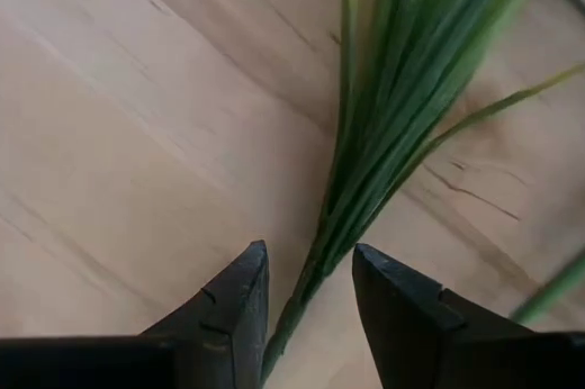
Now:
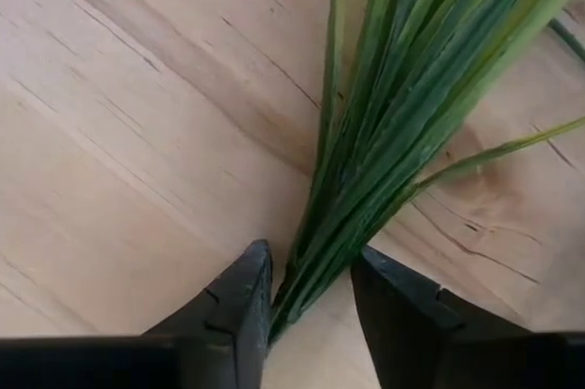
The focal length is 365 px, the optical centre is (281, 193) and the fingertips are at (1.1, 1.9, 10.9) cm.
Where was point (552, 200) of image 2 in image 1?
[535, 141]
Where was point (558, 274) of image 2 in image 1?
[537, 212]
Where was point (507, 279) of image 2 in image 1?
[491, 216]
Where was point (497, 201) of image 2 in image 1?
[483, 141]
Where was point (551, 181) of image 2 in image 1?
[536, 123]
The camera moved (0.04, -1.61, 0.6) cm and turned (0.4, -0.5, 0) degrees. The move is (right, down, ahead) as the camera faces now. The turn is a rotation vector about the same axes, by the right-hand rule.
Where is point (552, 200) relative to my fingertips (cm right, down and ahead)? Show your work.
Same point in image 1: (535, 141)
Lens distortion: small
With the camera's turn undone = (535, 141) rotated by (-0.4, 0.5, 0) degrees = (540, 143)
Parallax in y = 143 - 200 = -57 px
Pixels from centre = 143 - 193 = -50 px
Depth = (focal length * move down - pixels from centre * move ahead) / parallax = (365 * (-1.61) - (-50) * 0.6) / (-57) = (-587.65 - (-30)) / (-57) = -557.65 / (-57) = 9.8 cm
Right of the camera = (x - centre x) * depth / focal length = (552 - 281) * 9.8 / 365 = 7.3 cm
Down from the camera = (y - centre y) * depth / focal length = (200 - 193) * 9.8 / 365 = 0.2 cm
Offset = (right, down, depth) - fingertips = (7.3, 0.2, 9.8) - (1.1, 1.9, 10.9) = (6.2, -1.7, -1.1) cm
Would the fingertips close on that exact spot? no
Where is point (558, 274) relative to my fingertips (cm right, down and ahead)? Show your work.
Same point in image 1: (537, 212)
Lens distortion: small
With the camera's turn undone = (537, 212) rotated by (-0.4, 0.5, 0) degrees = (542, 215)
Parallax in y = 215 - 274 = -59 px
Pixels from centre = 215 - 193 = 22 px
Depth = (focal length * move down - pixels from centre * move ahead) / parallax = (365 * (-1.61) - 22 * 0.6) / (-59) = (-587.65 - 13.2) / (-59) = -600.85 / (-59) = 10.2 cm
Right of the camera = (x - centre x) * depth / focal length = (558 - 281) * 10.2 / 365 = 7.7 cm
Down from the camera = (y - centre y) * depth / focal length = (274 - 193) * 10.2 / 365 = 2.3 cm
Offset = (right, down, depth) - fingertips = (7.7, 2.3, 10.2) - (1.1, 1.9, 10.9) = (6.6, 0.4, -0.7) cm
Would the fingertips close on that exact spot? no
